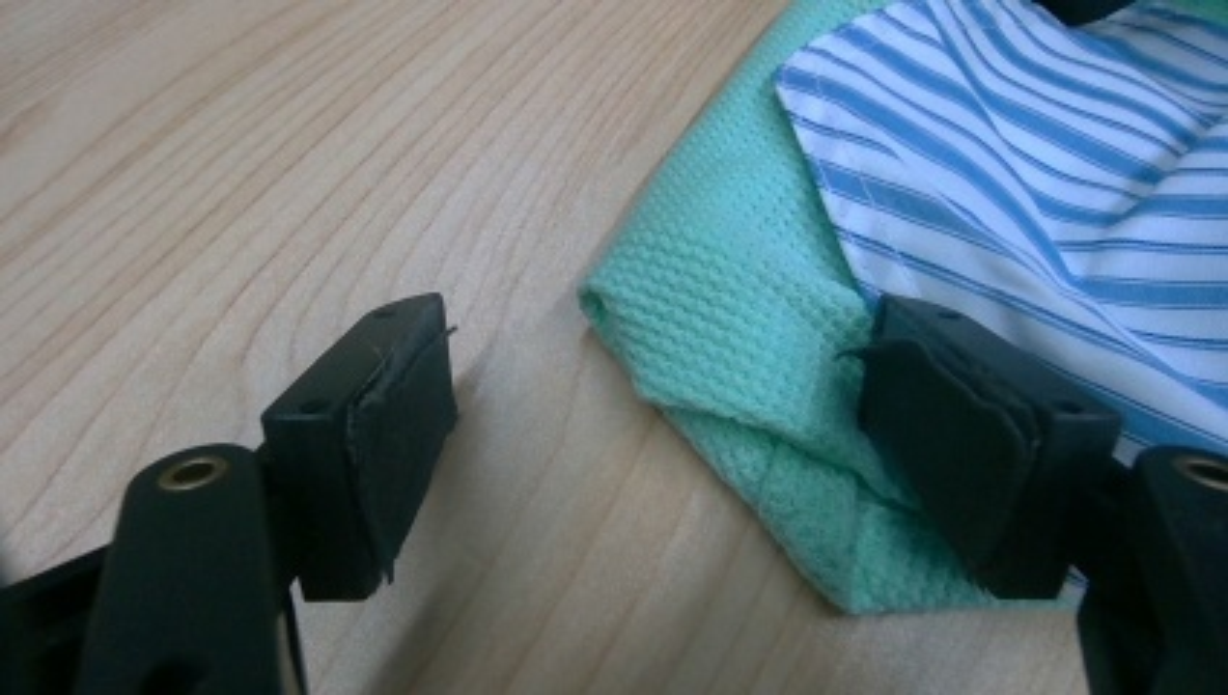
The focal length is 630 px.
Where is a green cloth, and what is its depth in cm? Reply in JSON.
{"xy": [725, 377], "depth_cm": 8.9}
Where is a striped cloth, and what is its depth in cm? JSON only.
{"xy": [1044, 175], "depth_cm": 11.8}
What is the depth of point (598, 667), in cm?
9.1
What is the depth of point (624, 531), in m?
0.099
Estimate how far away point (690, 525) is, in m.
0.100
